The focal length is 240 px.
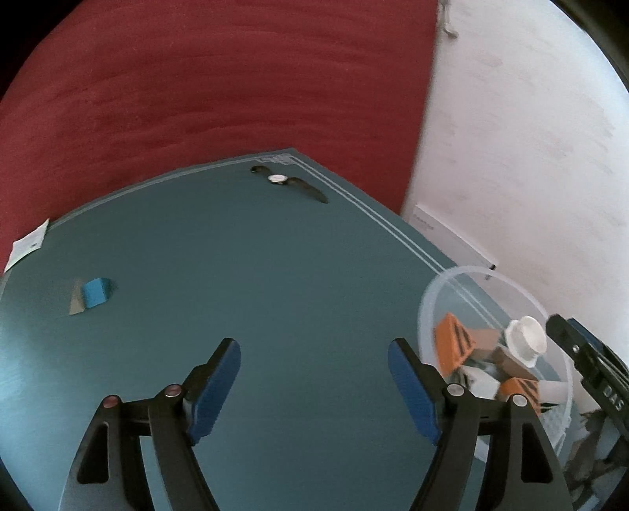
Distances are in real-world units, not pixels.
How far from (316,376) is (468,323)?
175mm

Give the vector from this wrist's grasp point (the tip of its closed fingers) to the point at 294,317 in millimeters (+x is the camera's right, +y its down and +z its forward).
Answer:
(-19, 1, 82)

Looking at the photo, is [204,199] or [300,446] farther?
[204,199]

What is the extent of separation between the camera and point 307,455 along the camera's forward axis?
0.428ft

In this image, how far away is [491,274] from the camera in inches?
9.53

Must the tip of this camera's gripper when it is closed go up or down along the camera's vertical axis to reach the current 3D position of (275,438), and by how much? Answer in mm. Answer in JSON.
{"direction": "down", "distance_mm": 75}

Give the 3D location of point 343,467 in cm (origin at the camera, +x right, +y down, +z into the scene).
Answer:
(1.9, 12.8, 12.6)

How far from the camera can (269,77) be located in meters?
0.388

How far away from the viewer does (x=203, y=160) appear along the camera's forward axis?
0.449 m

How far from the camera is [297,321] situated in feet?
0.687

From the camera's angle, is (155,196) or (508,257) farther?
(508,257)

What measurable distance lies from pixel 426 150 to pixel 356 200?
0.622 meters

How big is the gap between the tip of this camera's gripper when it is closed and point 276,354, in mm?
68

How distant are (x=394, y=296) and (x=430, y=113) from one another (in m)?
0.823

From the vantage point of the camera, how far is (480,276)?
0.244 metres

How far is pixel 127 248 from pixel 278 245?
8.18 inches

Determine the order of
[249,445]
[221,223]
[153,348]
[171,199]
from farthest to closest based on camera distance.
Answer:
1. [171,199]
2. [221,223]
3. [153,348]
4. [249,445]

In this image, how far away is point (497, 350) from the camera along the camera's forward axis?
18.2 centimetres

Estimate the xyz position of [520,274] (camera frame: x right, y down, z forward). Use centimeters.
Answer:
(66.6, -0.8, 58.6)

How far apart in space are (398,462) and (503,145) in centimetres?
82.4

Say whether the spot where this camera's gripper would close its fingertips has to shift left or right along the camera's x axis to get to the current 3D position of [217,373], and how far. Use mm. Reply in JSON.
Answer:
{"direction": "left", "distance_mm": 38}

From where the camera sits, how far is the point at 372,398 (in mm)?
165

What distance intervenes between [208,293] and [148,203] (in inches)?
9.90

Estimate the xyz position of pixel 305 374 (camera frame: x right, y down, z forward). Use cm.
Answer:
(-0.8, 7.4, 17.5)

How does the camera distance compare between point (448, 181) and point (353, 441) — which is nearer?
point (353, 441)

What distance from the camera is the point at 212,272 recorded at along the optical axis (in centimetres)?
23.9

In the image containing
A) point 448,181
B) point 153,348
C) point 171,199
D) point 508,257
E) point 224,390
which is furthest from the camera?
point 448,181
